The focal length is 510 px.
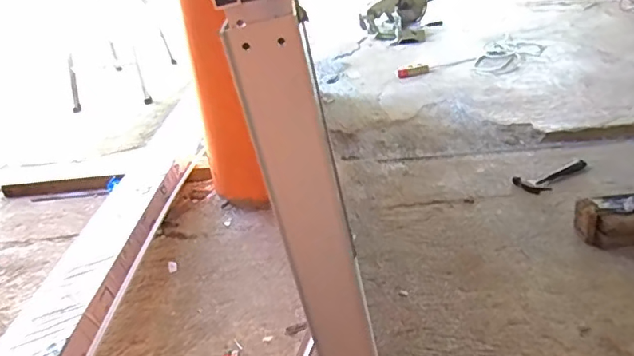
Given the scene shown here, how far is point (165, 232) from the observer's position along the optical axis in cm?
143.6

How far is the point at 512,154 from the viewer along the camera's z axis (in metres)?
1.737

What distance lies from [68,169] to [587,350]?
1.958m

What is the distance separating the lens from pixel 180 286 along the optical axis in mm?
1219

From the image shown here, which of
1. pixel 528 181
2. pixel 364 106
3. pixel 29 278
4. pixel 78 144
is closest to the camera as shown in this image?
pixel 29 278

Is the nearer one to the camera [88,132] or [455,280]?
[455,280]

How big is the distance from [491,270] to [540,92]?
1.251 metres

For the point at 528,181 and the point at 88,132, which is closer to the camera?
the point at 528,181

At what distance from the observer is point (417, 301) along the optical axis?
1.106 meters

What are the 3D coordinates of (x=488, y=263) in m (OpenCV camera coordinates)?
(0.405, 0.203, 1.202)

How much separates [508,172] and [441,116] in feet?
1.694

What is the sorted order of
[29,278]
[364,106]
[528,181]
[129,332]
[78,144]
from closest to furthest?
1. [129,332]
2. [29,278]
3. [528,181]
4. [364,106]
5. [78,144]

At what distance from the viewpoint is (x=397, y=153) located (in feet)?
6.039

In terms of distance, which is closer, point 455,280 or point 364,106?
point 455,280

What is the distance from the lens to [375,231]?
1358 millimetres

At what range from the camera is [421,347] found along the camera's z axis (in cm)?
98.8

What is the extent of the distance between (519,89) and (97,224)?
1785 millimetres

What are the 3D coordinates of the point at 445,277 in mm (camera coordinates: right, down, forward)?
(296, 229, 1170)

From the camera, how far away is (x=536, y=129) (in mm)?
1853

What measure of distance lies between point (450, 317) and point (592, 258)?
39.9 cm

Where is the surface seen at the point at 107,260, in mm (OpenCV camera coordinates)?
(-439, 173, 1066)

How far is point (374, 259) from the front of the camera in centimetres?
125.0

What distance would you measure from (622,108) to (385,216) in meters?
1.183
